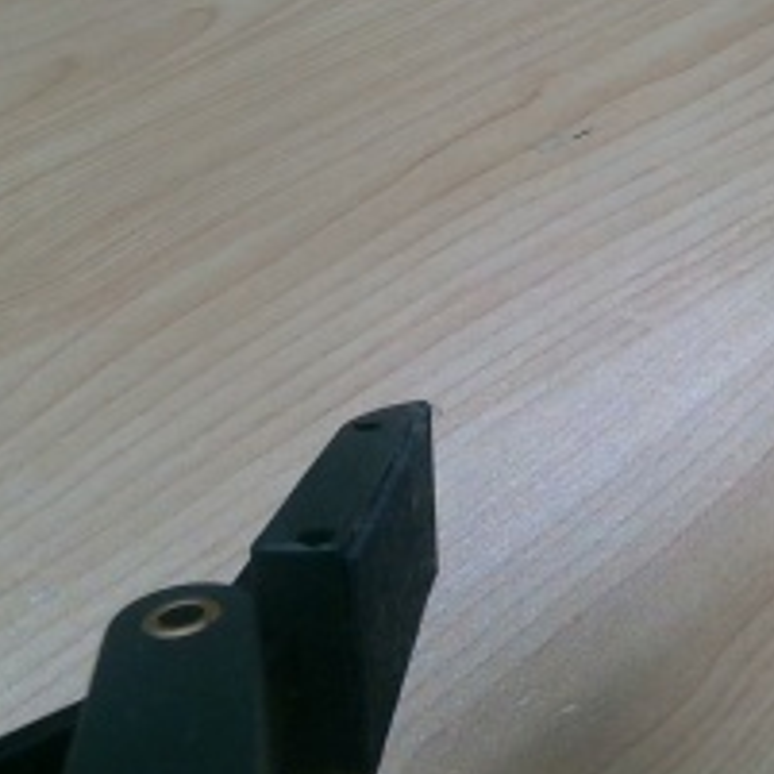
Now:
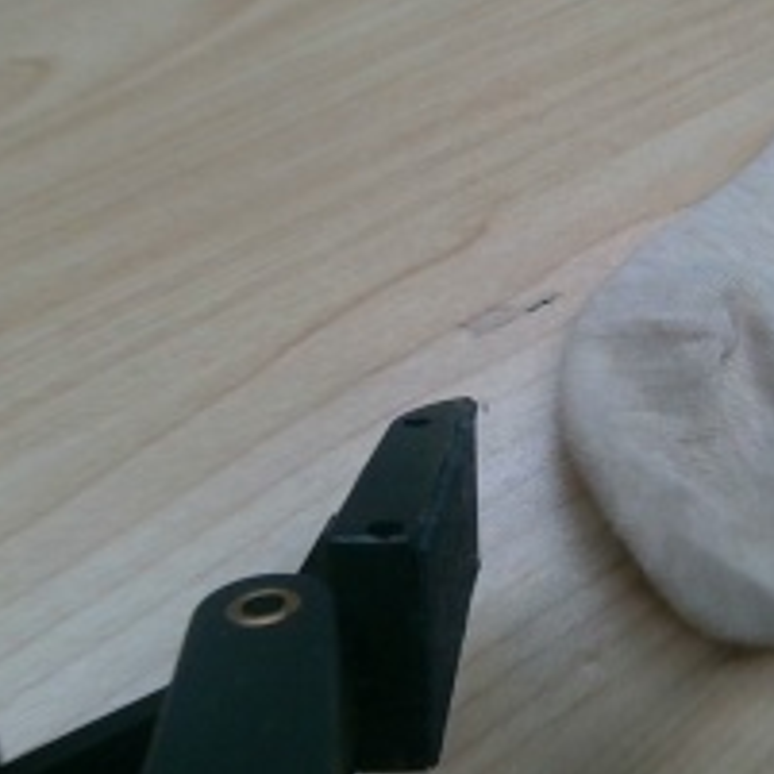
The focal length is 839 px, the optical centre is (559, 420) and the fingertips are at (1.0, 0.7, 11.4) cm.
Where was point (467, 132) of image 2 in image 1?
[520, 36]
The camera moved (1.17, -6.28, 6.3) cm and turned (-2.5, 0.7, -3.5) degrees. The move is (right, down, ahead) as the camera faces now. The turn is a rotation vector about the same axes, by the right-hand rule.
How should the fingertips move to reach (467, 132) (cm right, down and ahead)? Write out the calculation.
Match in image 1: (520, 36)
Lens distortion: small
Corrected for the turn = (520, 36) rotated by (2.5, -0.7, 3.5) degrees = (534, -11)
Disparity in y = -11 - 132 = -143 px
Pixels from centre = -11 - 420 = -431 px
Depth = (focal length · move down - pixels from centre · move ahead) / disparity = (839 · (-6.28) - (-431) · 6.3) / (-143) = (-5268.92 - (-2715.3)) / (-143) = -2553.62 / (-143) = 17.9 cm
Right of the camera = (x - centre x) · depth / focal length = (467 - 559) · 17.9 / 839 = -2.0 cm
Down from the camera = (y - centre y) · depth / focal length = (132 - 420) · 17.9 / 839 = -6.1 cm
Offset = (right, down, depth) - fingertips = (-2.0, -6.1, 17.9) - (1.0, 0.7, 11.4) = (-3.0, -6.8, 6.5) cm
Is that point where the fingertips would close? no
